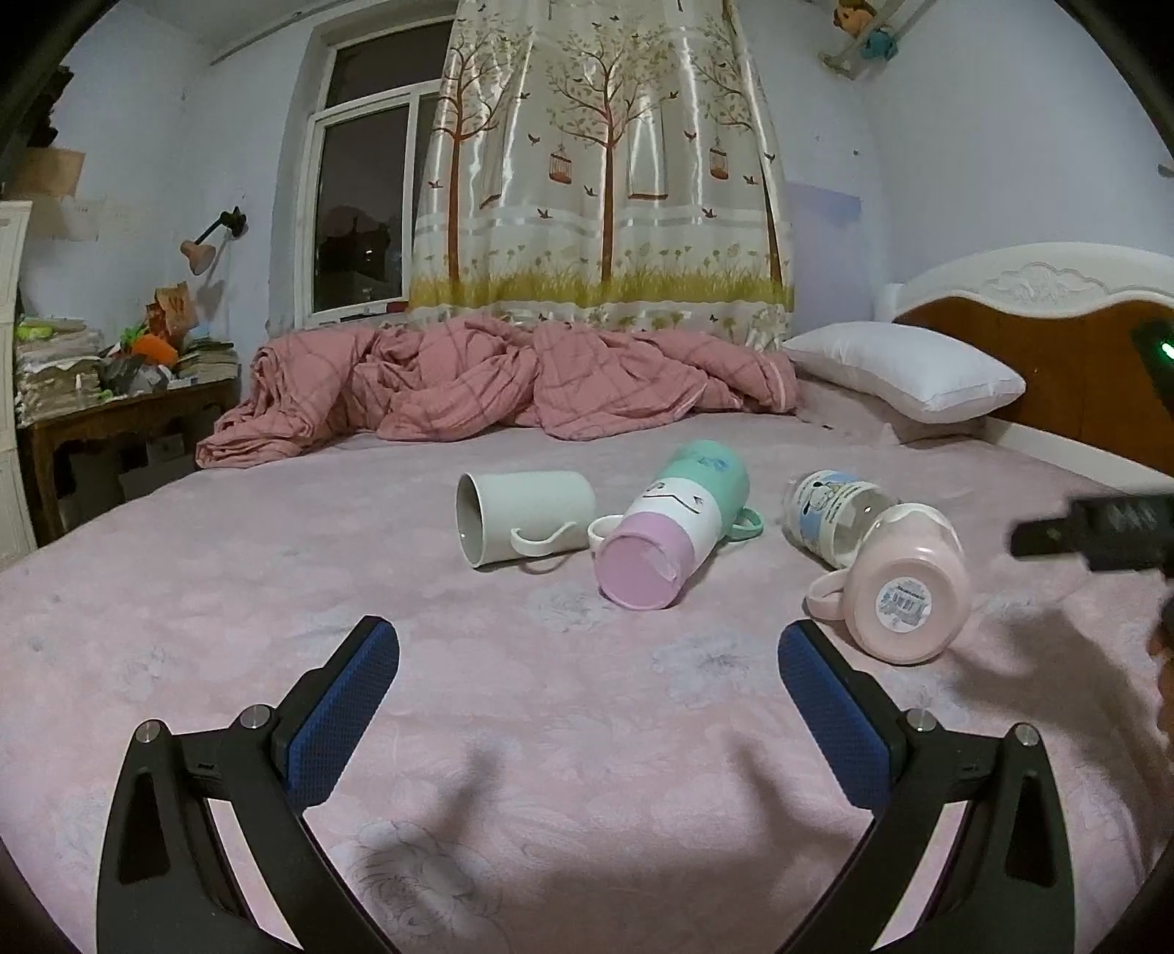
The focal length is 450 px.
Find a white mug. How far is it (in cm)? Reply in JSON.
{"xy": [525, 518], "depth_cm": 36.8}
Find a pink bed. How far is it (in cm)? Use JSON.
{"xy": [221, 624], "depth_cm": 25.5}
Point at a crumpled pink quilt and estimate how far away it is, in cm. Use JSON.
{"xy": [500, 382], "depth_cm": 101.0}
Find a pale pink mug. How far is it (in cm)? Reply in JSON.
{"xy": [907, 584], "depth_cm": 20.1}
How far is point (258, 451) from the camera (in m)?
0.808
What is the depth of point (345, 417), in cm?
103.1
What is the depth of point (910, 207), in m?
1.037
